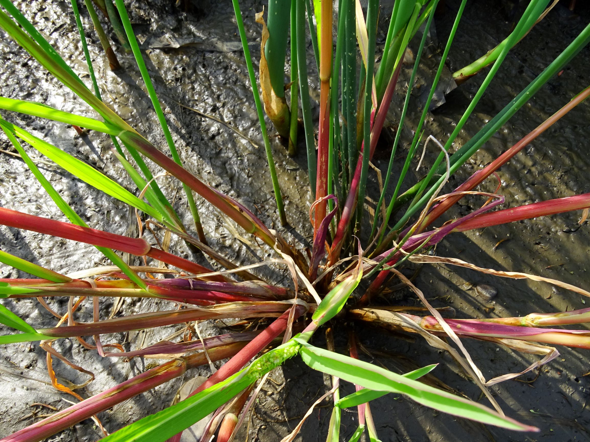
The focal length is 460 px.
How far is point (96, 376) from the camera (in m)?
0.234
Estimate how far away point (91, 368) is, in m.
0.236
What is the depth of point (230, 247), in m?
0.260
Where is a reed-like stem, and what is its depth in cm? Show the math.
Position in the image: (167, 317)
Opposite edges: (40, 332), (288, 306)
Size in the image = sqrt((288 - 40)^2 + (332 - 306)^2) = 249 px
True size ≈ 9.4 cm
Distance = focal length * true size / size in the image = 460 * 9.4 / 249 = 17.4 cm
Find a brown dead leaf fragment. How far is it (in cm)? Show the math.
Position in the image: (268, 91)
Opposite edges: (256, 14), (282, 136)
Size in the image = sqrt((282 - 256)^2 + (136 - 14)^2) = 125 px
True size ≈ 6.5 cm
Distance = focal length * true size / size in the image = 460 * 6.5 / 125 = 23.9 cm
